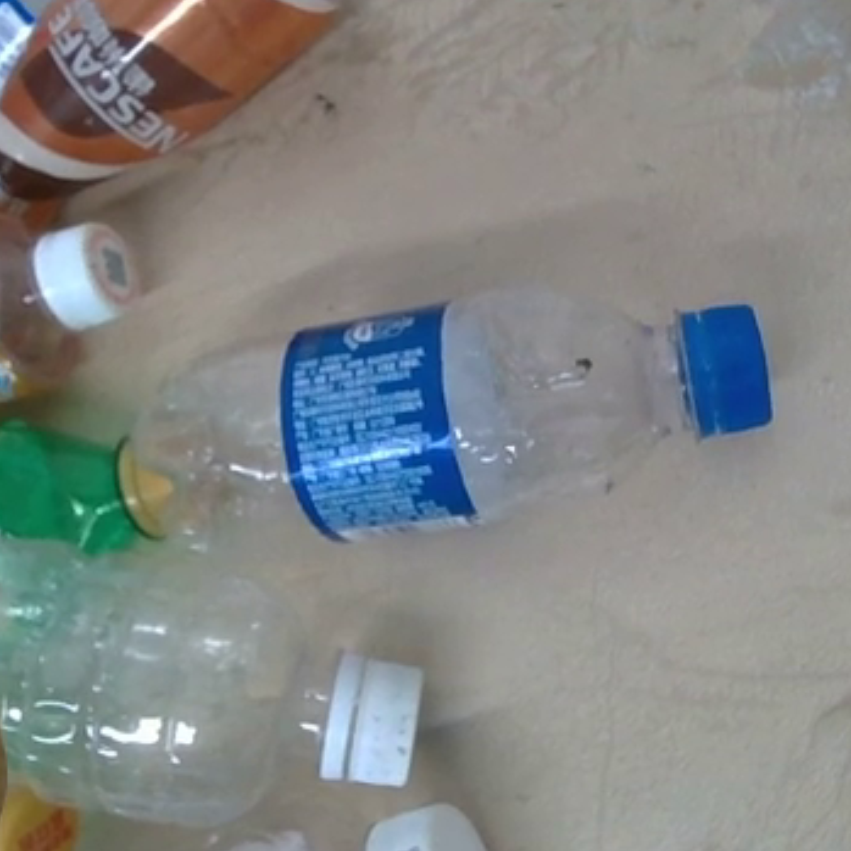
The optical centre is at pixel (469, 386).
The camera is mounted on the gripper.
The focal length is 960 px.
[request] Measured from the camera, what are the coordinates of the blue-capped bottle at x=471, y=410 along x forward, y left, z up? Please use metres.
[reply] (0.218, 0.000, -0.006)
